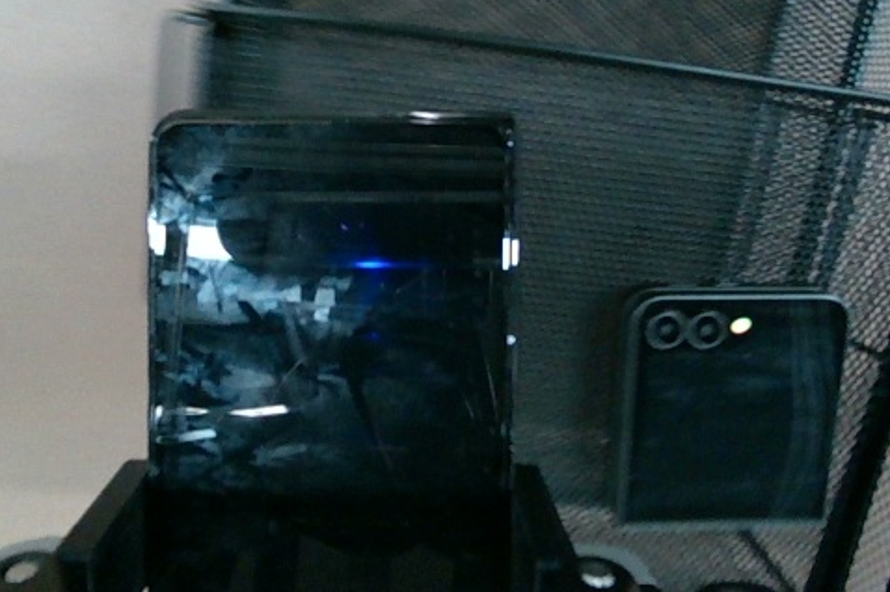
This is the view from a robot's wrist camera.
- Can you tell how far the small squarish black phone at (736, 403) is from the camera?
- around 22.9cm
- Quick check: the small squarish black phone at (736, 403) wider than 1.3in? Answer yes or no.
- yes
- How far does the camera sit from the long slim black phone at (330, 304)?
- around 13.9cm
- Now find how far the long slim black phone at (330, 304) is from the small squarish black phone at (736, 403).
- around 15.8cm
